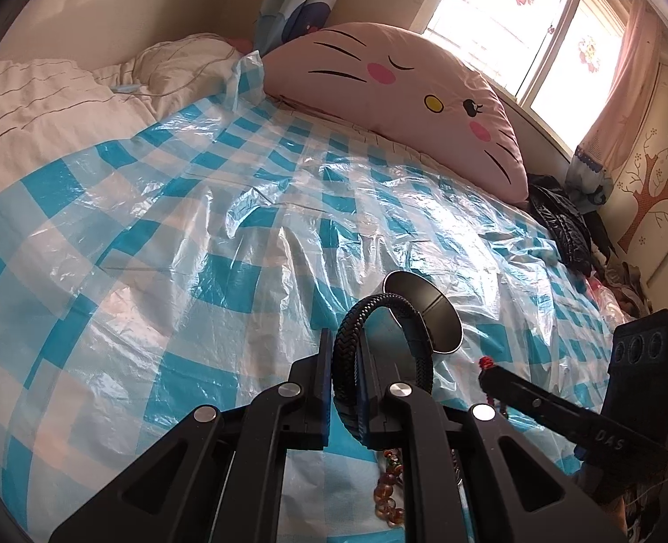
measured depth of point x=473, y=318: 12.7 inches
farther-by point x=303, y=141 vs point x=108, y=300: 18.2 inches
camera-to-point x=181, y=267 distance: 8.2 inches
real distance point x=303, y=141 to point x=530, y=144: 45.0 inches
